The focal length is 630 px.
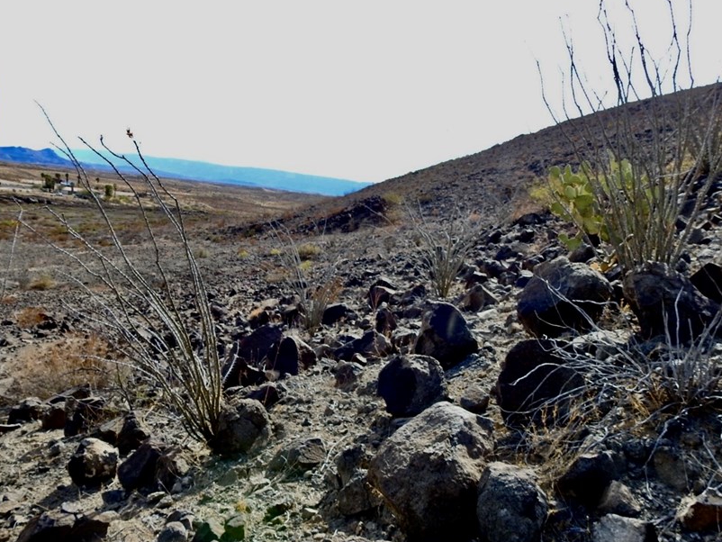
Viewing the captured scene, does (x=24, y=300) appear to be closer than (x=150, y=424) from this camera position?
No

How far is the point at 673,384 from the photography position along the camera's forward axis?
76.4 inches

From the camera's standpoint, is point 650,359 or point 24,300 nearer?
point 650,359

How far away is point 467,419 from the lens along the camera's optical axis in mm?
1997

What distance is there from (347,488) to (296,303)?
410 cm

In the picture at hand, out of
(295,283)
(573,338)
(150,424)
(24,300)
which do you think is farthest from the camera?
(24,300)

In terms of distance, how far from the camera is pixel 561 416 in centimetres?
212

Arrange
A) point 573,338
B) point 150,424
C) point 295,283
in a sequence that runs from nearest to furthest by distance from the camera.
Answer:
1. point 573,338
2. point 150,424
3. point 295,283

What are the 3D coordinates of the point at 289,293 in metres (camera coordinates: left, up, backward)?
(0.84, -0.27, -7.36)

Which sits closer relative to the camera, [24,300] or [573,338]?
[573,338]

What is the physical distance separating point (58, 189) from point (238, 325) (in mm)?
41194

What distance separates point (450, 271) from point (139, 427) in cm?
298

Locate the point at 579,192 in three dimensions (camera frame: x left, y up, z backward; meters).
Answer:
(-1.58, 0.57, -4.51)

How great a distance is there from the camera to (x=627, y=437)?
74.5 inches

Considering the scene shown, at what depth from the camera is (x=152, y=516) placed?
2.27 metres

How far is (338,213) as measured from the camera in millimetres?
19177

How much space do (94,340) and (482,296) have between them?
3553mm

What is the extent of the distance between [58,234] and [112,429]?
66.0 feet

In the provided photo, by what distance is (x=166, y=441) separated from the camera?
288cm

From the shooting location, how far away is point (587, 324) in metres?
2.79

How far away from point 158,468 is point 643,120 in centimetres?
1619

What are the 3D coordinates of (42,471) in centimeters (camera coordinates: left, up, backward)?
(147, -93, -290)

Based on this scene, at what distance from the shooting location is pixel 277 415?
2.99 meters
